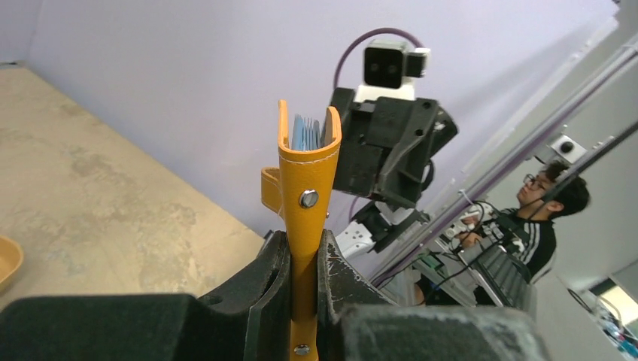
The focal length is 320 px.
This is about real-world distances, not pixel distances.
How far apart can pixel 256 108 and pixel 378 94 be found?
49.5cm

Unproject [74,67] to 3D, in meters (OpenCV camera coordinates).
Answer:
(-0.610, -0.284, 0.780)

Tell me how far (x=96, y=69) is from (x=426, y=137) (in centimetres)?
84.1

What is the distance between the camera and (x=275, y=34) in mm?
702

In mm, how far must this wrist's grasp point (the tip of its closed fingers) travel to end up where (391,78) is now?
233

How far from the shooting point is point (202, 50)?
73.1 centimetres

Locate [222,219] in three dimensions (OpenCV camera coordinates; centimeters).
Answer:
(-25.4, 8.9, 80.9)

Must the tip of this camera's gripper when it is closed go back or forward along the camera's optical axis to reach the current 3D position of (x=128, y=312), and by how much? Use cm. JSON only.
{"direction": "back", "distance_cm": 11.7}

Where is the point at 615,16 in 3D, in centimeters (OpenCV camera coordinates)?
(60.5, -34.8, 66.7)

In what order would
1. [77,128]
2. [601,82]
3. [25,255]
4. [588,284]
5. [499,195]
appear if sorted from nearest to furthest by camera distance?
[25,255]
[601,82]
[77,128]
[499,195]
[588,284]

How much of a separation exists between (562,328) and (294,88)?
8.949 feet

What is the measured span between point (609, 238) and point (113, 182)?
10.247 ft

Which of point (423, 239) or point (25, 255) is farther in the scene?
point (423, 239)

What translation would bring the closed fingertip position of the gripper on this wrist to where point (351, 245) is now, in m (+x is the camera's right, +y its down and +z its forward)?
(0.061, 0.094, 0.476)

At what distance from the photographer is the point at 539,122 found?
0.672 meters

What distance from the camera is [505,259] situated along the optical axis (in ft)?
2.600

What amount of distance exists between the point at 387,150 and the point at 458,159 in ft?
1.894

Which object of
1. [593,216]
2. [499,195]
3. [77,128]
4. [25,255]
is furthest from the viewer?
[593,216]

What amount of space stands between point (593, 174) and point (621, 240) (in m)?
0.623

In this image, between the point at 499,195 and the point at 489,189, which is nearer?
the point at 489,189

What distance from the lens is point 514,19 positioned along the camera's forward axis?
68.2 centimetres

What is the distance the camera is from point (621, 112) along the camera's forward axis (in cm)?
197.9

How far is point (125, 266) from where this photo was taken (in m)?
0.559

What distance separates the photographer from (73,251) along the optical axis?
0.520 m

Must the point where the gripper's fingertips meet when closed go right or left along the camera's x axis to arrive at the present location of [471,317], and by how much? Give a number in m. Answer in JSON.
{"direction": "right", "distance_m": 0.023}

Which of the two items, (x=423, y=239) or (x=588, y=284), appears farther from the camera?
(x=588, y=284)

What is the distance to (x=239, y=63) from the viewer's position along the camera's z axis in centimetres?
73.3
